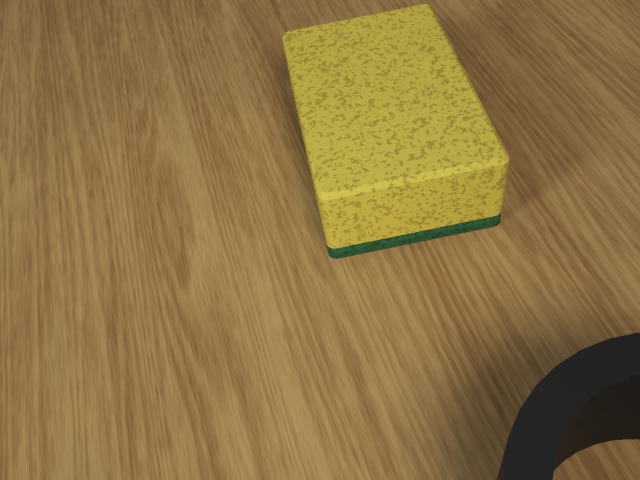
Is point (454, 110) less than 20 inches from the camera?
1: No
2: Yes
2
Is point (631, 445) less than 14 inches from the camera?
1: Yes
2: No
1
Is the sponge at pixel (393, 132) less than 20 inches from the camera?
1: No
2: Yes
2
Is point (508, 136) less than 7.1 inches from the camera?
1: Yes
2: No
2
